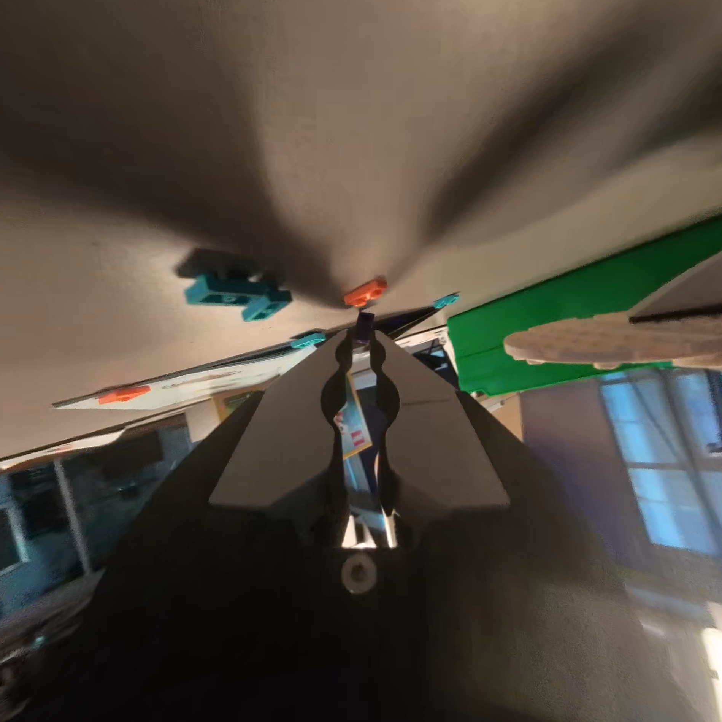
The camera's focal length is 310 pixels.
Which of the point at column 511, row 172 and the point at column 642, row 612 is at the greater distance from the camera?
That would be the point at column 642, row 612.
What is the depth value of the point at column 439, row 404, in m?
Estimated at 0.091 m.
How far is the point at column 170, row 481 from me, looking through this camera, in m?
Roughly 0.070 m.
Looking at this photo, what's the depth of the point at column 718, row 322, in m?
Estimated at 0.082 m.
In this picture, how far from the camera is the point at column 711, row 548, in m?
Maybe 2.149 m.
Work out how far the point at column 342, row 229 is from the camera's viewpoint. Give it in m.
The depth is 0.065 m.
